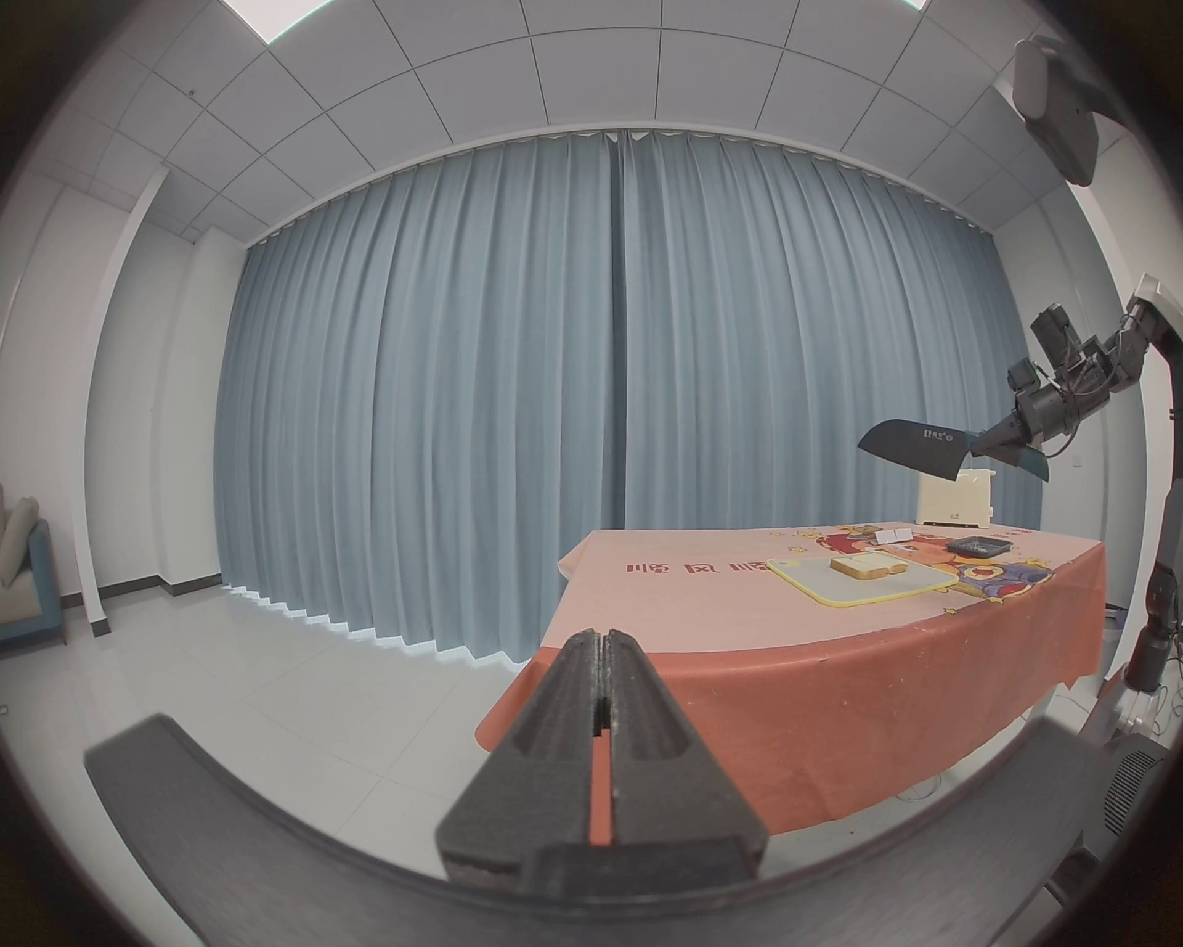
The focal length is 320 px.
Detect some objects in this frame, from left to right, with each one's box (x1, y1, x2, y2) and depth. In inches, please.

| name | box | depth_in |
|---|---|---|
| blue curtain | [214, 133, 1025, 660] | 54.0 |
| bread slice | [831, 552, 908, 580] | 14.7 |

